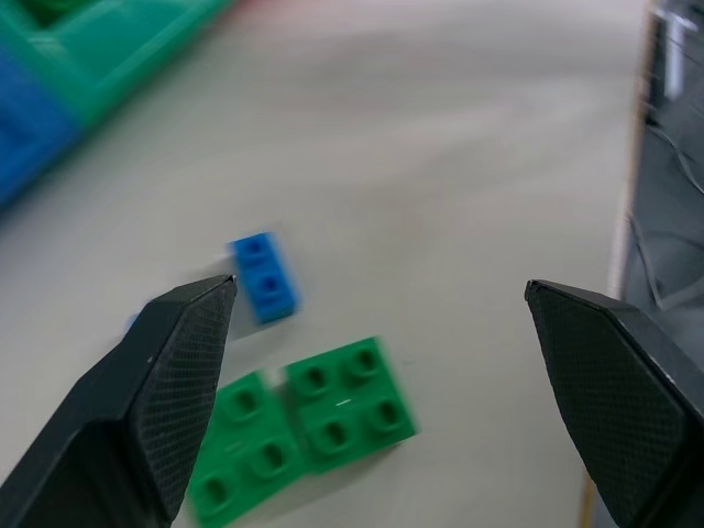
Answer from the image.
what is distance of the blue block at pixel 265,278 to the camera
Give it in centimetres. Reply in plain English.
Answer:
The estimated depth of the blue block at pixel 265,278 from the camera is 15.1 centimetres.
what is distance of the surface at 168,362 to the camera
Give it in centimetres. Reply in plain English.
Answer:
The estimated depth of the surface at 168,362 from the camera is 6.6 centimetres.
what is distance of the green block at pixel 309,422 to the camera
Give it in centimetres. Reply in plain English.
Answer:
The estimated depth of the green block at pixel 309,422 from the camera is 12.7 centimetres.
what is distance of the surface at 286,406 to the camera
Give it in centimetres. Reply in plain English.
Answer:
The estimated depth of the surface at 286,406 from the camera is 13.4 centimetres.
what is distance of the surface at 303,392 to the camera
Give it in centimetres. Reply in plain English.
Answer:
The estimated depth of the surface at 303,392 from the camera is 13.0 centimetres.
